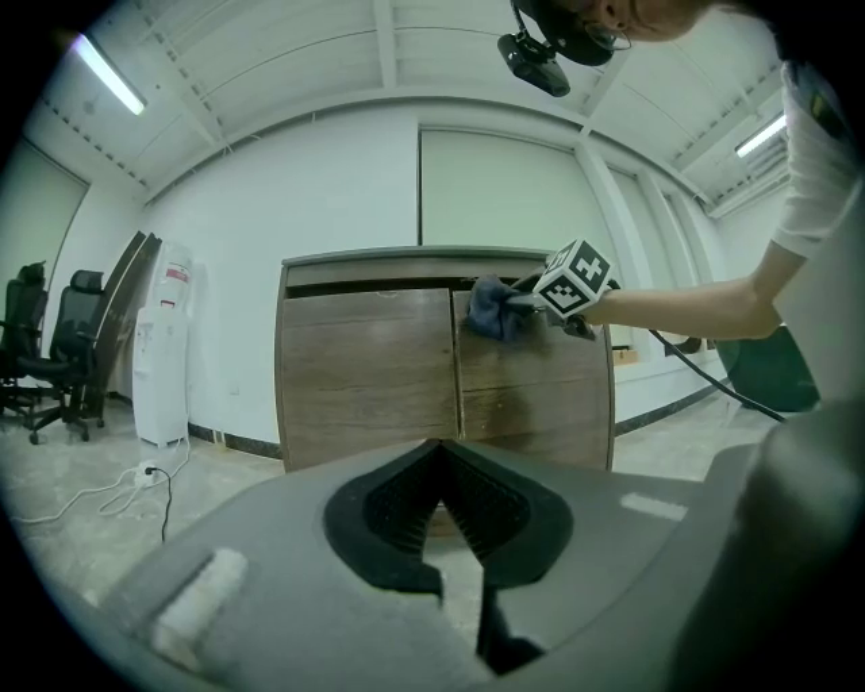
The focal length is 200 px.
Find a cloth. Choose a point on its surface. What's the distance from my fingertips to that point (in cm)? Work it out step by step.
Where the fingertips would meet: at (446, 433), depth ≈ 11.0 cm
Cloth: at (491, 318), depth ≈ 36.4 cm
Forward = object depth - fingertip depth = 36.4 - 11.0 = 25.4 cm
Right of the fingertips ≈ 9.9 cm
Down from the fingertips ≈ -9.4 cm
Straight-line distance = √(forward² + right² + down²) = √(25.4² + 9.9² + (-9.4)²) = 28.8 cm
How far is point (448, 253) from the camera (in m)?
0.396
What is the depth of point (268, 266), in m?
0.945
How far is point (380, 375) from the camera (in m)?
0.373
